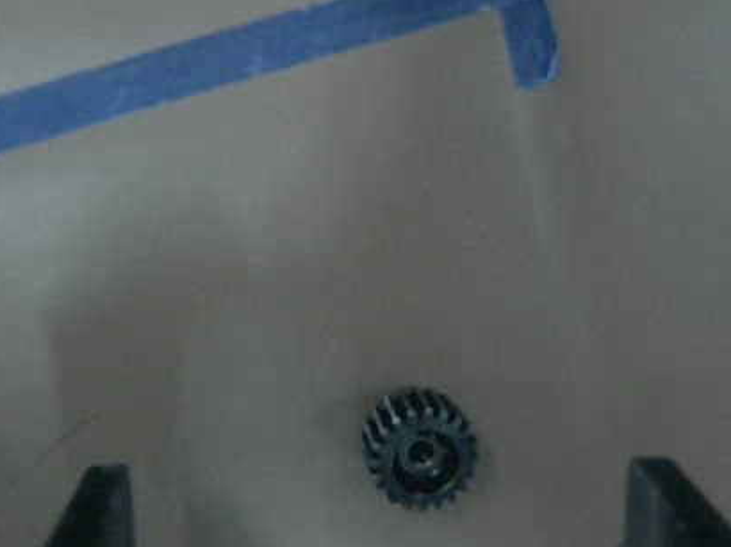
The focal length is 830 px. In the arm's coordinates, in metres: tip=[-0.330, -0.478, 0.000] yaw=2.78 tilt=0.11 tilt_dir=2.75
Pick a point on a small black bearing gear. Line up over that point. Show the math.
Small black bearing gear: at (419, 449)
Where the gripper would land: (368, 468)
Error right in the picture: about 0.011 m
Error up in the picture: about 0.002 m
Picture right, in the arm's axes = (cos(yaw), sin(yaw)) = (cos(2.78), sin(2.78)) = (-0.935, 0.354)
Picture up, in the arm's axes = (-sin(yaw), cos(yaw)) = (-0.354, -0.935)
Move = error right * picture right + error up * picture up = 0.011 * (-0.935, 0.354) + 0.002 * (-0.354, -0.935) = (-0.011, 0.002) m
New position = tip + move = (-0.330, -0.478) + (-0.011, 0.002) = (-0.341, -0.476) m
Distance to move = sqrt((-0.011)^2 + 0.002^2) = 0.011 m
Lined up before moving (within 0.02 m)? 0.011 < 0.02, so yes
